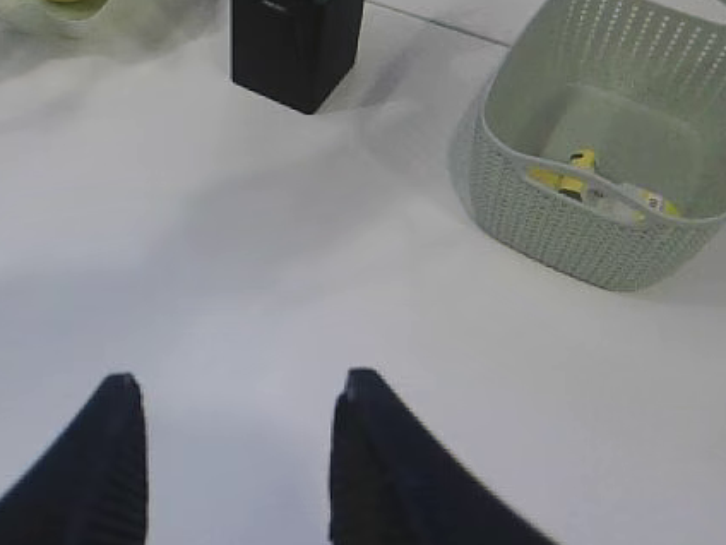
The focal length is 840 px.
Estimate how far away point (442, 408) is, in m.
0.477
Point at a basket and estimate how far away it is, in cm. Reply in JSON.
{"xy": [673, 96], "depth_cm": 61.0}
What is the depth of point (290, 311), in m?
0.519
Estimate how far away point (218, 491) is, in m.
0.448
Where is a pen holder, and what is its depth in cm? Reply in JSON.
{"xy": [293, 45], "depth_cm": 58.8}
